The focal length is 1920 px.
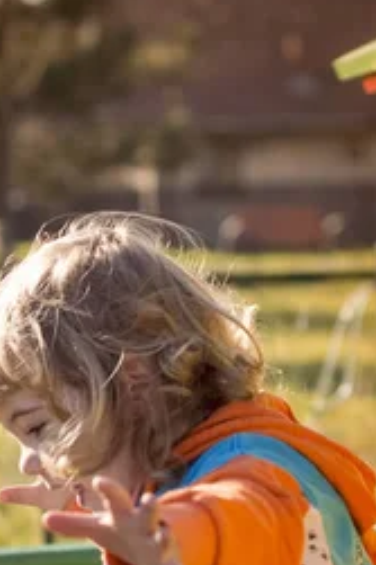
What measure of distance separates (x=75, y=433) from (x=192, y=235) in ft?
2.01

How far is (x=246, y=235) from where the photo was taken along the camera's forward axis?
4245 centimetres

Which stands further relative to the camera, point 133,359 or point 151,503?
point 133,359

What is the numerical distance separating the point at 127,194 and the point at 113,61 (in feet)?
31.5

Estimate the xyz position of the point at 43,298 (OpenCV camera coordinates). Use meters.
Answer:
(-0.15, 0.02, 1.96)

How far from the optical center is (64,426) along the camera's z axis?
76.4 inches

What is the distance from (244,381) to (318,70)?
46.6m

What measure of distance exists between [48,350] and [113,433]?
0.37 ft

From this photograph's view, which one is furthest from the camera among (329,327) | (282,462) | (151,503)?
(329,327)

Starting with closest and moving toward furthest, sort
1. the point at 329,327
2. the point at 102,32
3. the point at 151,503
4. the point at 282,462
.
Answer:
the point at 151,503 → the point at 282,462 → the point at 329,327 → the point at 102,32

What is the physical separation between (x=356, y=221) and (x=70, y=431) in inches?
1690

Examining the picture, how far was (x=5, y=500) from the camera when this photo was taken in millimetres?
2030

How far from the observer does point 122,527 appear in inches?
63.9

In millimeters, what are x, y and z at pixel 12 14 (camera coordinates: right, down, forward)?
(-2920, -4446, 32199)

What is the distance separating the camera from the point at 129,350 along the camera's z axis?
6.39ft

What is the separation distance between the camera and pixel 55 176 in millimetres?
35062

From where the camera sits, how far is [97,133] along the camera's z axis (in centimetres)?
3429

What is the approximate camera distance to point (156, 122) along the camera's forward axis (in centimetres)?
3610

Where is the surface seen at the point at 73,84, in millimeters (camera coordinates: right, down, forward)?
(-1948, -3355, 32798)

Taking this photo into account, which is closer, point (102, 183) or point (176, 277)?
point (176, 277)

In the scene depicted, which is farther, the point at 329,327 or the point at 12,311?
the point at 329,327

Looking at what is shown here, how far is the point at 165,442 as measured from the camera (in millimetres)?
1994

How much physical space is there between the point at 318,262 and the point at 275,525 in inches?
843
